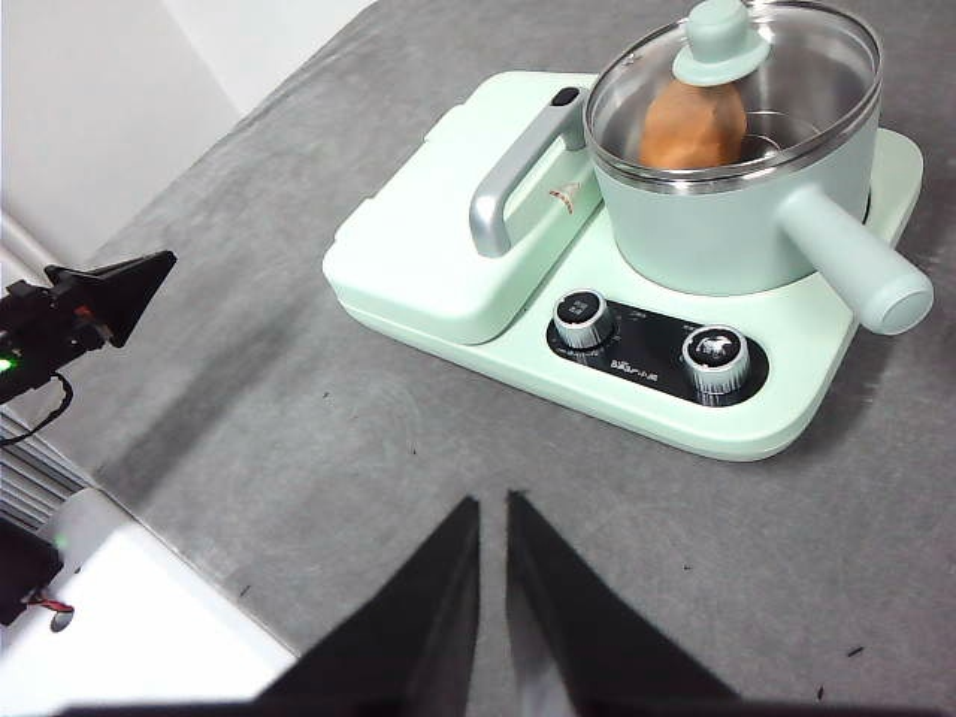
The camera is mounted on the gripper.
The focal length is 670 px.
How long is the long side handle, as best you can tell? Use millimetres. 87
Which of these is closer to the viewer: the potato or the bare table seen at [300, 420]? potato
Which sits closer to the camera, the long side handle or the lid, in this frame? long side handle
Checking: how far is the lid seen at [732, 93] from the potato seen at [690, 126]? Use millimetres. 30
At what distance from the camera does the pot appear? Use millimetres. 347
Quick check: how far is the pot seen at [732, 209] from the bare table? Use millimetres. 355
